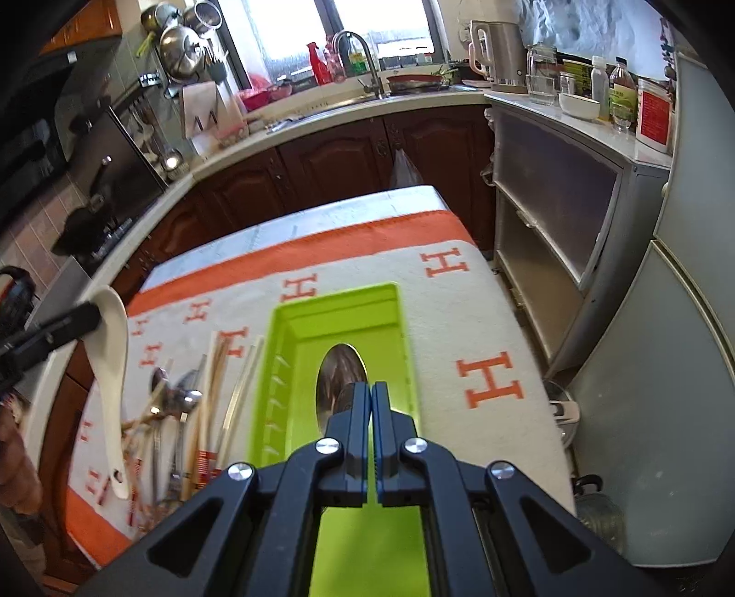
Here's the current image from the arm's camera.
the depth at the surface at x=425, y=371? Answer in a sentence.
I'd estimate 22.8 centimeters.
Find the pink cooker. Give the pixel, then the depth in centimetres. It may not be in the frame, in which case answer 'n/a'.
n/a
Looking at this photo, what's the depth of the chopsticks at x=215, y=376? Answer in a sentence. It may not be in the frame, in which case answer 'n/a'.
The chopsticks at x=215, y=376 sits about 27.6 centimeters away.
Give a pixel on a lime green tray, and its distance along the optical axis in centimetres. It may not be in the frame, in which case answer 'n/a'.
x=339, y=305, 25.3 centimeters
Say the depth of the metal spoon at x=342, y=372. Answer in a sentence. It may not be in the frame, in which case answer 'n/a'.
It's about 14.2 centimeters away.
